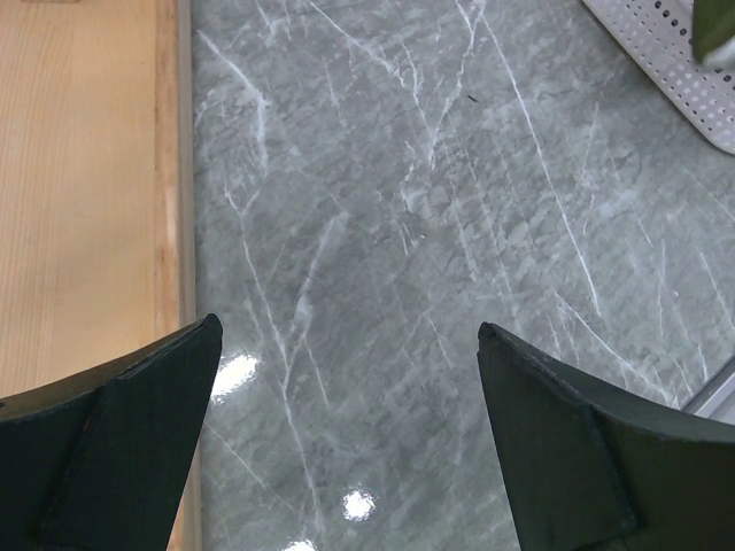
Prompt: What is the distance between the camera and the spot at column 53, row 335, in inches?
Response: It's 13.0 in away.

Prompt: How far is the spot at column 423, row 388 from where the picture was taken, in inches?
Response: The depth is 14.3 in.

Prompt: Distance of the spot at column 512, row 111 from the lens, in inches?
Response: That's 17.4 in.

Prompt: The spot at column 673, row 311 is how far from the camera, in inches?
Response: Its depth is about 16.2 in.

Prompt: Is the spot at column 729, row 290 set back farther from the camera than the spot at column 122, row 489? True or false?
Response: true

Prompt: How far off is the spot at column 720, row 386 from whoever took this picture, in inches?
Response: Roughly 15.7 in.

